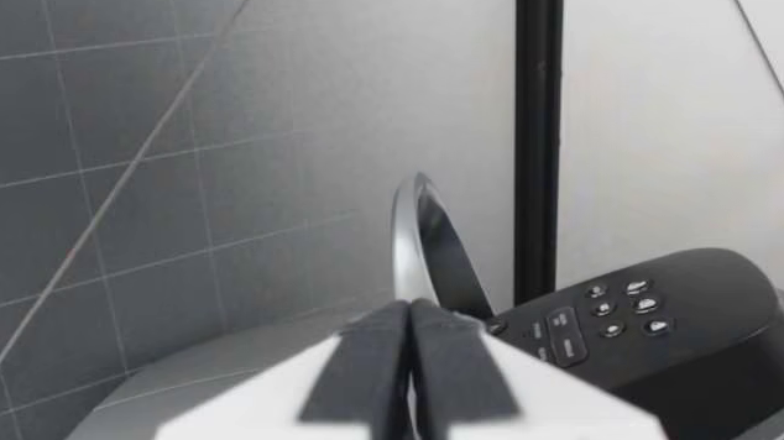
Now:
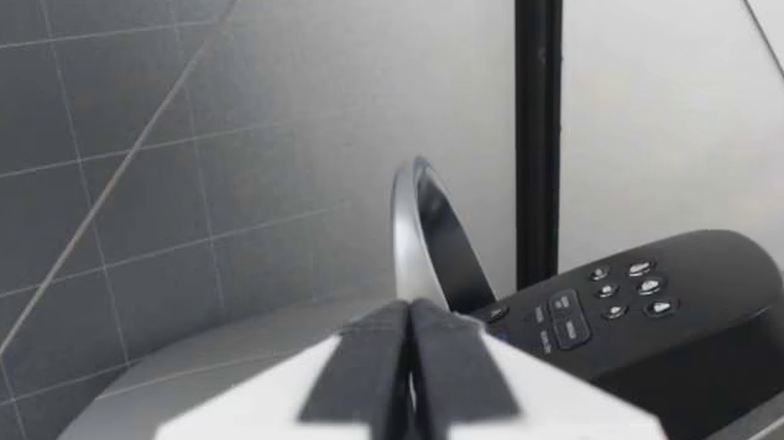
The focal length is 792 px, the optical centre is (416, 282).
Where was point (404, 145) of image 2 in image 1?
[404, 157]
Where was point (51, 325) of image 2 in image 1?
[50, 335]
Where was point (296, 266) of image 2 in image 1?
[295, 277]
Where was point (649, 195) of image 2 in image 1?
[648, 209]
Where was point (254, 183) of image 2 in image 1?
[254, 194]
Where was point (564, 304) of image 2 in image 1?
[562, 321]
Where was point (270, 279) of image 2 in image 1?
[269, 291]
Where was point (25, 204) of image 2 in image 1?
[26, 214]
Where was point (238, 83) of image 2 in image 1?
[239, 95]
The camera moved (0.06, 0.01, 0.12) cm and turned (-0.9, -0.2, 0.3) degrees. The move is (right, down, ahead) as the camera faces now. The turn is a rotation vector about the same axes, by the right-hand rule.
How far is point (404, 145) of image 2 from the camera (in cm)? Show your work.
Match in image 1: (404, 157)
Lens distortion: small
Corrected for the turn = (404, 157) rotated by (0.9, 0.2, -0.3) degrees = (406, 144)
Parallax in x = 406 - 404 = 2 px, too small to triangulate
Depth ~ 41.3 cm
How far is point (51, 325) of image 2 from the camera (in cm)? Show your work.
Match in image 1: (50, 335)
Lens distortion: small
Corrected for the turn = (50, 335) rotated by (0.9, 0.2, -0.3) degrees = (54, 324)
Parallax in x = 54 - 51 = 3 px, too small to triangulate
Depth ~ 33.9 cm
